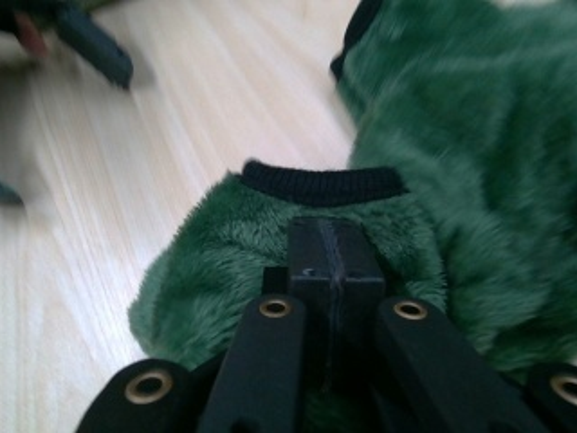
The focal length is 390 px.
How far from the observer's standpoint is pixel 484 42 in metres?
0.130

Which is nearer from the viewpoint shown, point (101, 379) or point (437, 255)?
point (437, 255)

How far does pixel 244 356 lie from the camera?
0.059m

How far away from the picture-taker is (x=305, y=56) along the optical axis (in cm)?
20.5

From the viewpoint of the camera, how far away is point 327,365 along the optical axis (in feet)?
0.265

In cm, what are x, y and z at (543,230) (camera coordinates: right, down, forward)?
(6.8, 0.4, 10.6)

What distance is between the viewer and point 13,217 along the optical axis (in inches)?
6.95

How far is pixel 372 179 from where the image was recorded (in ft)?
0.330

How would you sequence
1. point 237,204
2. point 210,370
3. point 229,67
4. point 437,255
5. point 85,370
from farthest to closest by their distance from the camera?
point 229,67 → point 85,370 → point 237,204 → point 437,255 → point 210,370

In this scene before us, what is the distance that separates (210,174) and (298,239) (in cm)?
9.5

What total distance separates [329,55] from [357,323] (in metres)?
0.164

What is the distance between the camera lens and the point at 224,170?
0.175m

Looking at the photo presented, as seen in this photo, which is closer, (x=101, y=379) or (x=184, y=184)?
(x=101, y=379)

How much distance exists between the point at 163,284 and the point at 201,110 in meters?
0.110

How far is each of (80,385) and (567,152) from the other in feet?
0.557

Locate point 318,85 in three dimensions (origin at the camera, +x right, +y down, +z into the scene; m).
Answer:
(0.015, -0.065, 0.194)

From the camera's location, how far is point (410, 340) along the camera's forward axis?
0.204 ft

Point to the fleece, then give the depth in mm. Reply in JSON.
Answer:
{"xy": [494, 136], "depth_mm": 115}
